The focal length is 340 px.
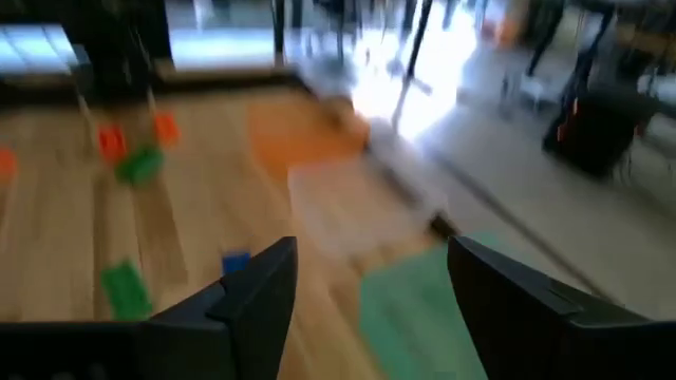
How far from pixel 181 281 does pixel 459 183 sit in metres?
1.970

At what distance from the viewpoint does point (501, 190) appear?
83.39 inches

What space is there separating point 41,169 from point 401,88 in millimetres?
3038

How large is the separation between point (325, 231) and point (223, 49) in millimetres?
3009

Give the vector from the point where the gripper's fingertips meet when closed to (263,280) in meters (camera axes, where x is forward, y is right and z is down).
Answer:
(-0.035, -0.028, 0.001)

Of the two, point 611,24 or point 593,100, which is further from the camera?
point 611,24

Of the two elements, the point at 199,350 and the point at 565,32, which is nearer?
the point at 199,350

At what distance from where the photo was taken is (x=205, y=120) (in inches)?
24.58

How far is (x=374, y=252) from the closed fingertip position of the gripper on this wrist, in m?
0.344

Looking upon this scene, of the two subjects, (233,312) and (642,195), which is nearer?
(233,312)

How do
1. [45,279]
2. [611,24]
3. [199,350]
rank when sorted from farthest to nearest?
1. [611,24]
2. [45,279]
3. [199,350]

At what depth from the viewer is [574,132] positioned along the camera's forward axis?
2.459 m

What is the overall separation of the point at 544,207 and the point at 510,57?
125.27 inches

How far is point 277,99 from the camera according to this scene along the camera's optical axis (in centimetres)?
73.4

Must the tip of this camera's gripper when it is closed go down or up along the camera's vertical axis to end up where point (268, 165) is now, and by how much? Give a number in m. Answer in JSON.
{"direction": "up", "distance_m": 0.059}

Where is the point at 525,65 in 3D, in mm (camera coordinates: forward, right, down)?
(4083, 2174, -1500)

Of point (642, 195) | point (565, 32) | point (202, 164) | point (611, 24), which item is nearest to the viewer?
point (202, 164)

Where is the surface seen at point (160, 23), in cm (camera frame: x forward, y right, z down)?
(85.5, -46.8, -42.2)

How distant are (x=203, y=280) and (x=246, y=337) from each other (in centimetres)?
34.6

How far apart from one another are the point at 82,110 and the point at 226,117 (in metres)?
0.238

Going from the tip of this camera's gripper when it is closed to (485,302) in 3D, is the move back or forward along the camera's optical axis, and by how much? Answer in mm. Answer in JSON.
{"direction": "back", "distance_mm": 26}

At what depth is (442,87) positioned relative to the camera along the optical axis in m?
3.333

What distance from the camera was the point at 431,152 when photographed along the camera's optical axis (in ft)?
7.782

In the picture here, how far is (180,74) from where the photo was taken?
72.0cm

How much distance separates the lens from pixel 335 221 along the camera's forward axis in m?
0.478

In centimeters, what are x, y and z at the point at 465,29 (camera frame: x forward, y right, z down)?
(458.9, 162.6, -218.3)

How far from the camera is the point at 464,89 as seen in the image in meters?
3.377
